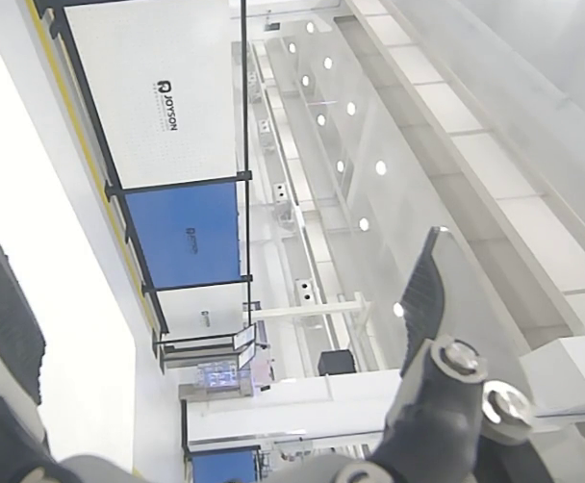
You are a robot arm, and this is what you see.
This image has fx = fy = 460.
Question: does point column 349, row 92 sit closer to the lens than point column 553, row 248 does
Answer: nope

Question: 1000 centimetres — is point column 266, row 335 closer than that to the camera?
Answer: yep

Question: Point column 473, row 171 is how far from the camera?
Answer: Somewhere near 372 centimetres.

Question: Point column 250, row 352 or point column 306, row 66, farther from camera?
Answer: Point column 306, row 66 is further away.

